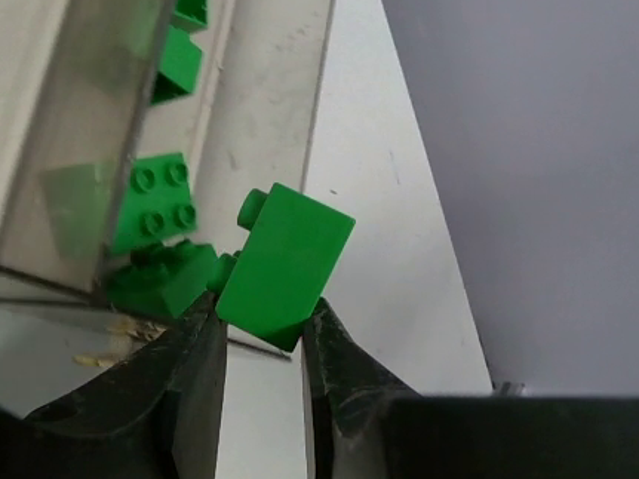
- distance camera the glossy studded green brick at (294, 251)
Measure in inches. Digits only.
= 4.9
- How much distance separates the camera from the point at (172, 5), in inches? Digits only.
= 6.8
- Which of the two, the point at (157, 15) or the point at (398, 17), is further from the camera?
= point at (398, 17)
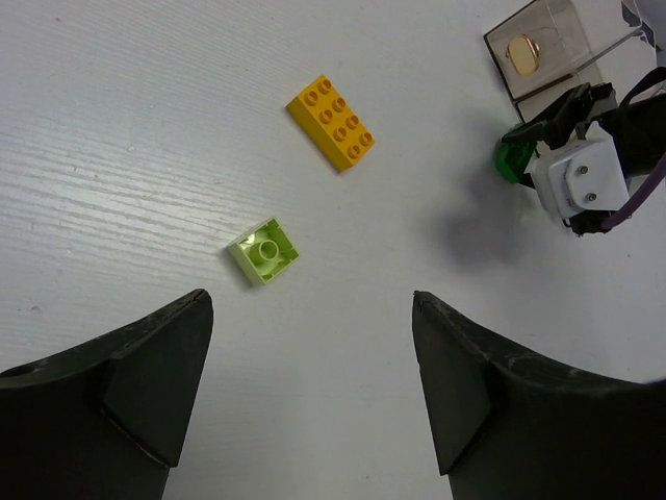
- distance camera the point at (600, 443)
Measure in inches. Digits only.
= 2.0
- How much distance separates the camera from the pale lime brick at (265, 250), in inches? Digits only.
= 10.4
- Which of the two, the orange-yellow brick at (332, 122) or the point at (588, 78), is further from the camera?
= point at (588, 78)
